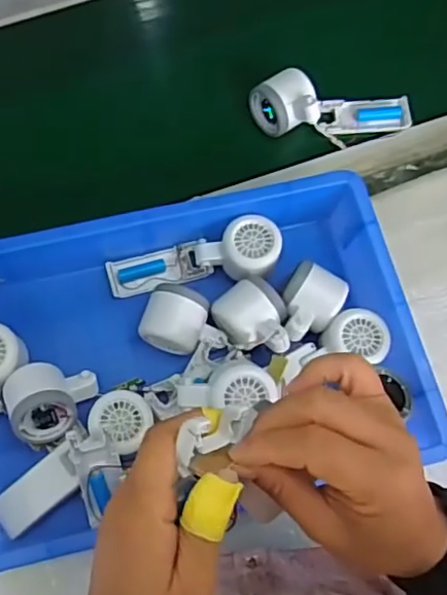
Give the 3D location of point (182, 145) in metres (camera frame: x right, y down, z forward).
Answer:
(-0.056, -0.204, 0.829)

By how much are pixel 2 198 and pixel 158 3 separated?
1.059 ft

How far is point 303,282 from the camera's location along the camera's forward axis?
22.94 inches

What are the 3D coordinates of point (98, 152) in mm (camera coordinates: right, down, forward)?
(-174, -200, 839)

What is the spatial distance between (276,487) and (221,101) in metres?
0.607

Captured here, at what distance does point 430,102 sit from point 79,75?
43.6 cm

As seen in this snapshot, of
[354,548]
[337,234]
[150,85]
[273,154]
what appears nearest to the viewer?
[354,548]

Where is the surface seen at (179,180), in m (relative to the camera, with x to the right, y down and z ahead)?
(-0.061, -0.159, 0.836)

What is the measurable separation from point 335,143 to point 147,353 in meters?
0.318

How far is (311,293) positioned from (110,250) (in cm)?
20.6

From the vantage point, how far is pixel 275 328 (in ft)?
1.856

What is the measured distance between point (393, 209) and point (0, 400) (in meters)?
0.449

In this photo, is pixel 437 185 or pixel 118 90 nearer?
pixel 437 185

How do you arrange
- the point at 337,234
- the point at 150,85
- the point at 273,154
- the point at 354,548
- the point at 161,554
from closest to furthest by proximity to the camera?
the point at 161,554 < the point at 354,548 < the point at 337,234 < the point at 273,154 < the point at 150,85

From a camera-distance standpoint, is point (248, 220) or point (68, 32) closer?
point (248, 220)

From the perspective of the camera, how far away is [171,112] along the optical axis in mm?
821

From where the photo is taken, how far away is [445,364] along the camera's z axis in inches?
25.16

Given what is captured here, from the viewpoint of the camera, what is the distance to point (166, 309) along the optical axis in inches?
22.41

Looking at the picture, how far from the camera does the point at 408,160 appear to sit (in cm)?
69.8

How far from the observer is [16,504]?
51.7 centimetres

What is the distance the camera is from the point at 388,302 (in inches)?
22.83

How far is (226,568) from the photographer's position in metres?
0.469

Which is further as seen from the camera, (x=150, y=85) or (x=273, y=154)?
(x=150, y=85)
